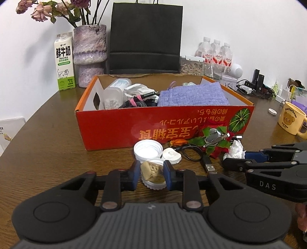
The camera depth at the cap located at (154, 186) is 153 millimetres.
Measured point to point, the spot at (134, 194) and the cap located at (154, 186) are 26 millimetres apart.
Of the two, the spot at (116, 131) and the spot at (134, 194), the farther is the spot at (116, 131).
In camera coordinates, the spot at (144, 172) has a depth of 154 millimetres.
The spot at (144, 53) and the spot at (116, 131) sit about 376 millimetres from each other.
Judging by eye, the spot at (60, 34) is 381 millimetres from the camera.
Of the spot at (223, 171) and the spot at (120, 64), the one nearer the lens is the spot at (223, 171).
